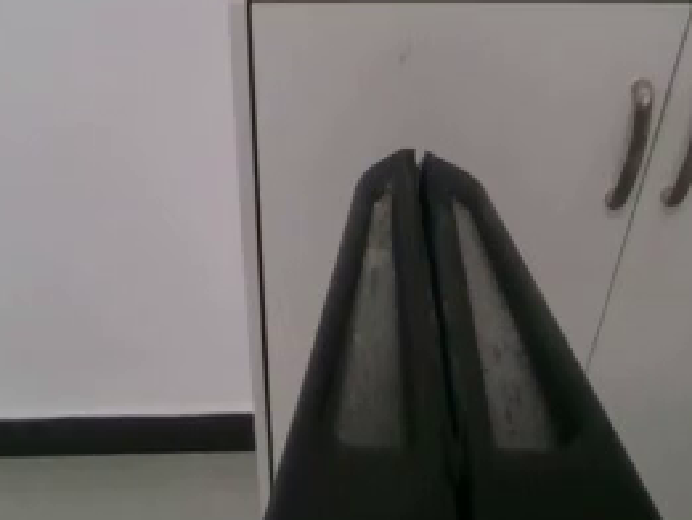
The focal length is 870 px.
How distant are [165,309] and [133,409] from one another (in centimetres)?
19.0

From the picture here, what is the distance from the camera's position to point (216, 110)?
2.794 ft

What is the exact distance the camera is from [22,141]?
0.892m

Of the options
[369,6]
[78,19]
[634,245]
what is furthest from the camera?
[78,19]

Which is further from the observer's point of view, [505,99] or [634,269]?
[634,269]

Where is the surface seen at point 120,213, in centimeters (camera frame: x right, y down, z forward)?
(-24.8, -5.2, 96.1)

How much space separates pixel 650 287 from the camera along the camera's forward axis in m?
0.668

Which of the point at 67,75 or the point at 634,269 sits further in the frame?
the point at 67,75

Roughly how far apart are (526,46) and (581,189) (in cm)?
12.6

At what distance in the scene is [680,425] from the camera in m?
0.788

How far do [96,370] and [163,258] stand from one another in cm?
21.2

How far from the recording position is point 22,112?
87.1cm

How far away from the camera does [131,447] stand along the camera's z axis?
120.5 centimetres

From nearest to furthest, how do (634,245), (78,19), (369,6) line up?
(369,6) < (634,245) < (78,19)

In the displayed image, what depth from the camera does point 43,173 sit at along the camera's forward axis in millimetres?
921

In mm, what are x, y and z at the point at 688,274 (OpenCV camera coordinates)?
(259, 11, 660)

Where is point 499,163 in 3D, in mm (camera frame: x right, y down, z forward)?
(101, -64, 572)

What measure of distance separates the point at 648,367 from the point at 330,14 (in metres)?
0.423

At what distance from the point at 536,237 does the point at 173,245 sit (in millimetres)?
500

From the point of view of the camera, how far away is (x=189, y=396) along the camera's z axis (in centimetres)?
116.6

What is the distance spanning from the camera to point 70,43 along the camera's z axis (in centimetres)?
82.5

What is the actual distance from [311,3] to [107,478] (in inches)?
34.88

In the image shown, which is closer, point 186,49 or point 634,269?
point 634,269
